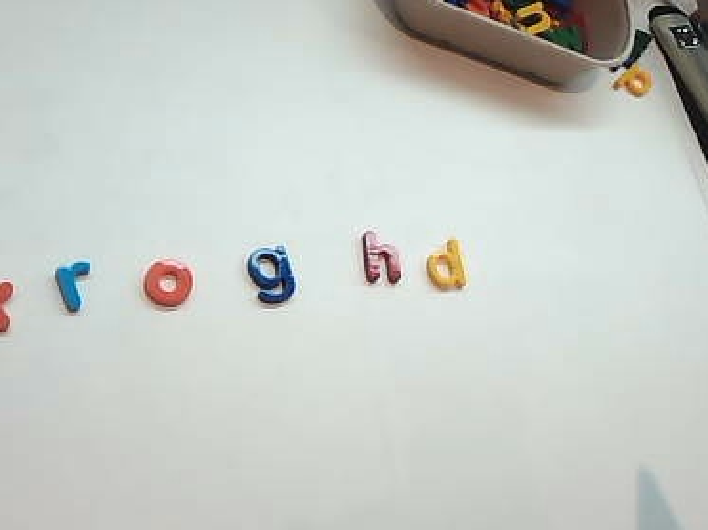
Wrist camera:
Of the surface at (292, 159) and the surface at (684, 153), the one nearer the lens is the surface at (292, 159).
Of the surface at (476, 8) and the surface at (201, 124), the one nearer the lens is the surface at (201, 124).
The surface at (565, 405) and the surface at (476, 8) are 11 inches apart.
